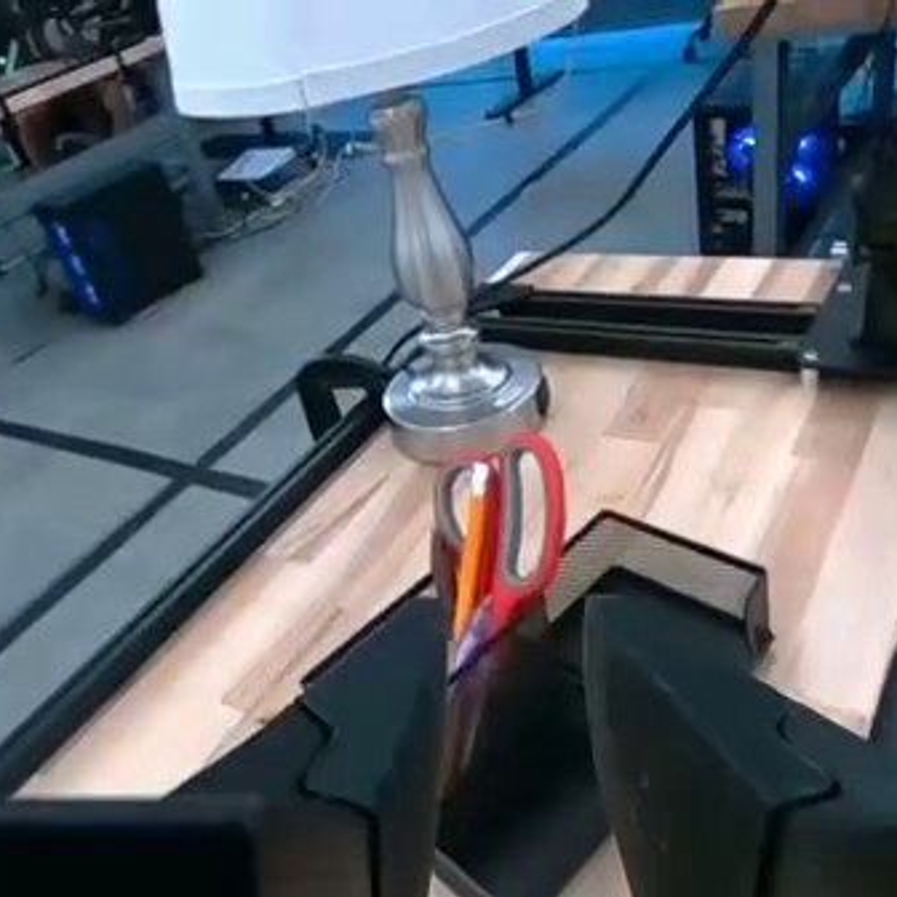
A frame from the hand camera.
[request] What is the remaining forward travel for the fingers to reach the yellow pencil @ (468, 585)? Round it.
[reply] 10 in.
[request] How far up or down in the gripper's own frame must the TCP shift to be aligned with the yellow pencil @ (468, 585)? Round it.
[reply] Down: 5 in.
